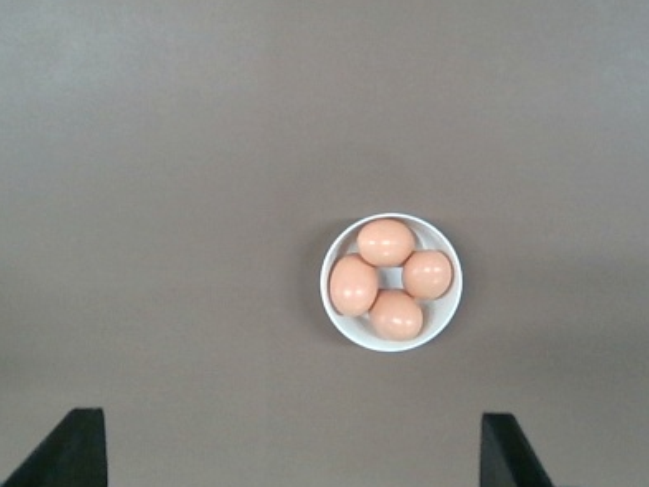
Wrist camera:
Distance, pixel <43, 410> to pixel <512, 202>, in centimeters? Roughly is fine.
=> That's roughly 48cm.
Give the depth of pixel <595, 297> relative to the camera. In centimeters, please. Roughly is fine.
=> The camera is 59cm from pixel <595, 297>.
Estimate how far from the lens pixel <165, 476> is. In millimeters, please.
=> Its depth is about 637mm.
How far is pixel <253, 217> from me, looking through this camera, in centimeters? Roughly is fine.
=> It's 58cm away.
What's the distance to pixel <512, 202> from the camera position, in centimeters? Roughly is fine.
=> It's about 57cm away.
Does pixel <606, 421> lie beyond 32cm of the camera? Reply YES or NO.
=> YES
